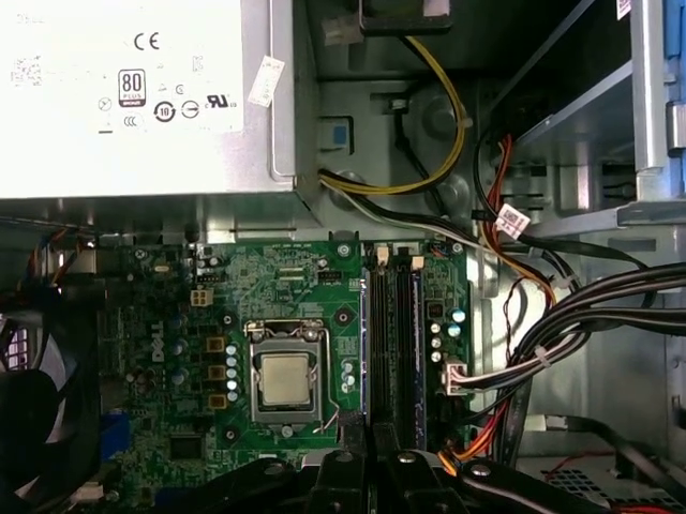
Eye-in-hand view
- Compute the depth of the surface at <276, 80> in camera coordinates.
[A] 8.0 cm
[B] 22.1 cm
[C] 13.3 cm
- C
- Compute the depth of the surface at <638, 424> in camera coordinates.
[A] 47.4 cm
[B] 17.4 cm
[C] 28.8 cm
- C
- Compute the depth of the surface at <614, 469> in camera coordinates.
[A] 12.3 cm
[B] 54.8 cm
[C] 115.6 cm
[D] 26.0 cm
- D
